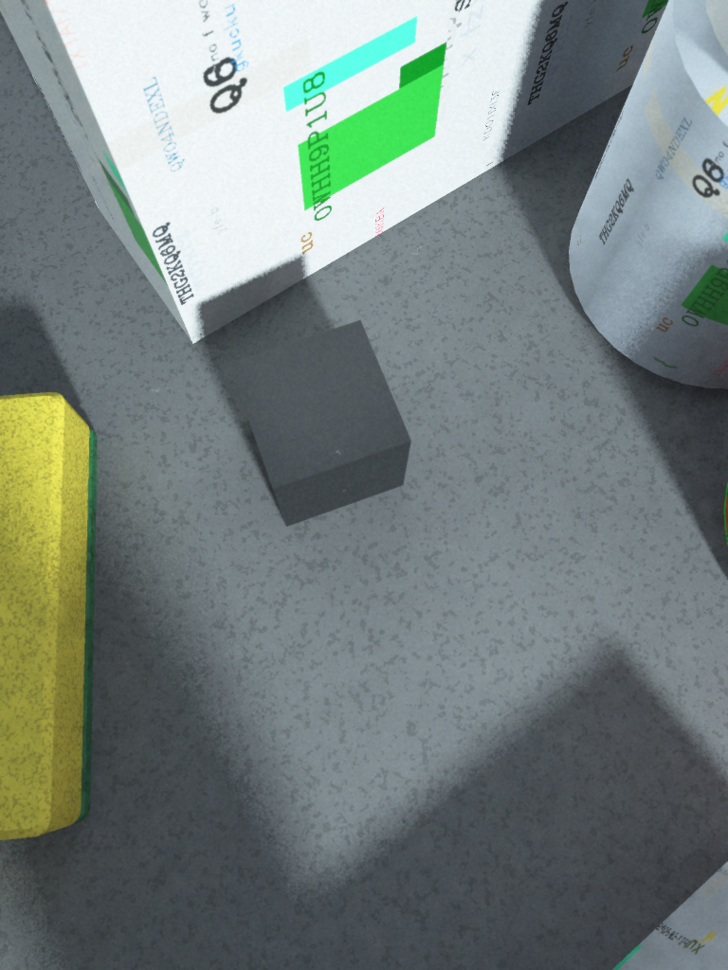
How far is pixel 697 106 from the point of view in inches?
6.16

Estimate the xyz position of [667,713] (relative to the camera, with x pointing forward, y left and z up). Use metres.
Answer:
(0.203, -0.081, -0.061)

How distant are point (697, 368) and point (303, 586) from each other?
0.419 feet

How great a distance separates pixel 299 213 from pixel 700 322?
0.367 feet

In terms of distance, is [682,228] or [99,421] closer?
[682,228]

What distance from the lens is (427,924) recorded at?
188 millimetres

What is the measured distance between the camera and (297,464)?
0.186 metres

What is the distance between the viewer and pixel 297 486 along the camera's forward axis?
189 mm

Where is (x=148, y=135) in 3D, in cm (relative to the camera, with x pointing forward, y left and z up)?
(16.0, 4.5, 7.3)

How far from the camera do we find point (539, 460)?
8.87 inches

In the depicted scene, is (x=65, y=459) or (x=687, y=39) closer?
(x=687, y=39)

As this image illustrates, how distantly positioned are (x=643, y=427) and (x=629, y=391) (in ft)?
0.040

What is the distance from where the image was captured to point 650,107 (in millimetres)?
173

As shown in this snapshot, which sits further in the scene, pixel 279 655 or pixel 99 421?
pixel 99 421

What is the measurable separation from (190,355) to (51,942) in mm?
161

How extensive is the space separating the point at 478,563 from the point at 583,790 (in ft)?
0.212

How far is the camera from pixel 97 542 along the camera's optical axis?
0.711 feet

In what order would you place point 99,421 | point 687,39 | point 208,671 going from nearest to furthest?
point 687,39
point 208,671
point 99,421

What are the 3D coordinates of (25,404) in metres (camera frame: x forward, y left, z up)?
(0.198, 0.088, 0.021)

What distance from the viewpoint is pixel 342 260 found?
0.246 meters

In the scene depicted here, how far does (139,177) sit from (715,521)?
178 mm

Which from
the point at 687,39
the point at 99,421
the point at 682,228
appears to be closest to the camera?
the point at 687,39

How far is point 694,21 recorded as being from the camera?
15.7 cm
